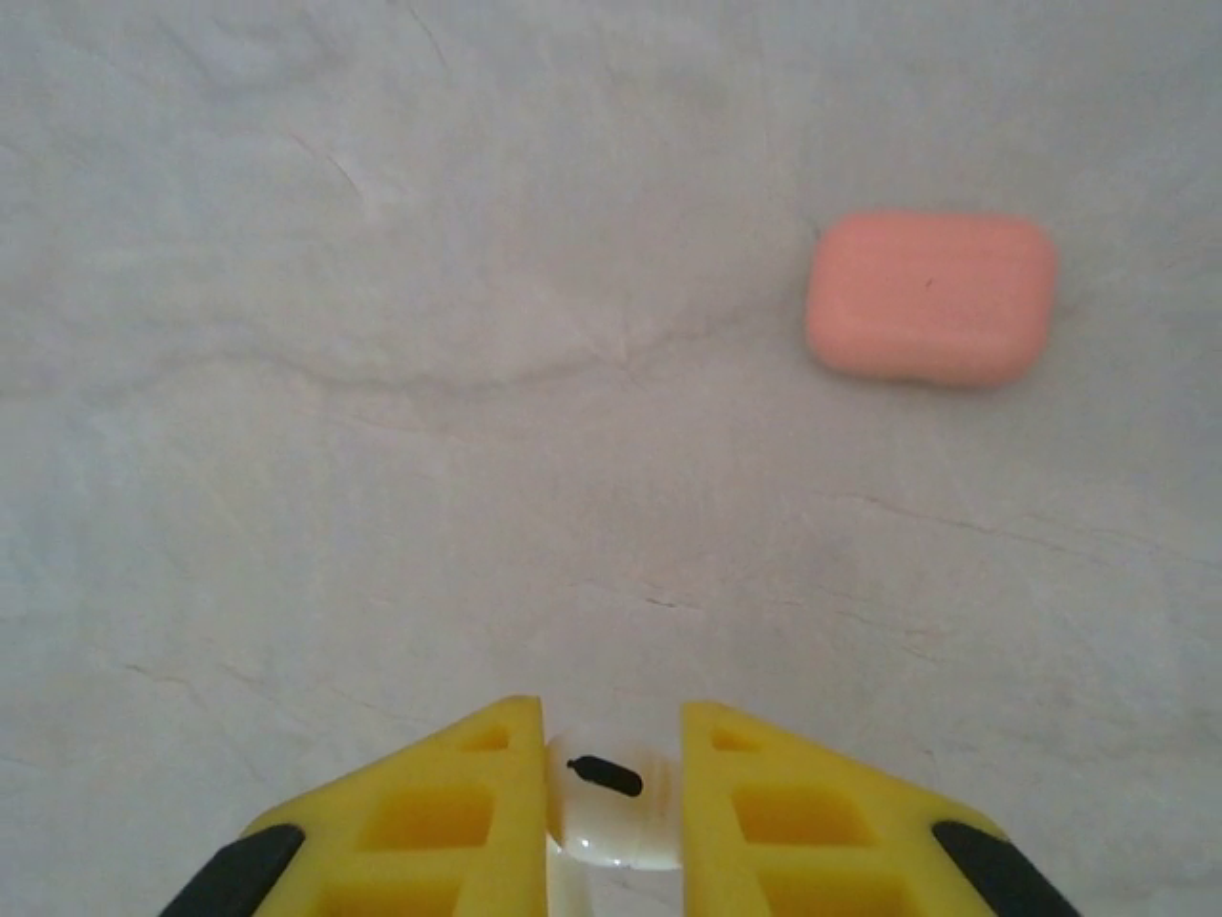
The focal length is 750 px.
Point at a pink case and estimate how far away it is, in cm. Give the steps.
Pixel: (930, 295)
Edge pixels: (808, 292), (1052, 305)
Size in pixels = √((1052 − 808)² + (305 − 292)²) = 244 px
Real size ≈ 5.9 cm
Depth = focal length × real size / size in pixels = 750 × 5.9 / 244 = 18.1 cm
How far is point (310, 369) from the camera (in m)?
0.264
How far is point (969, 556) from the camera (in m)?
0.199
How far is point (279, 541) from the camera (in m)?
0.258
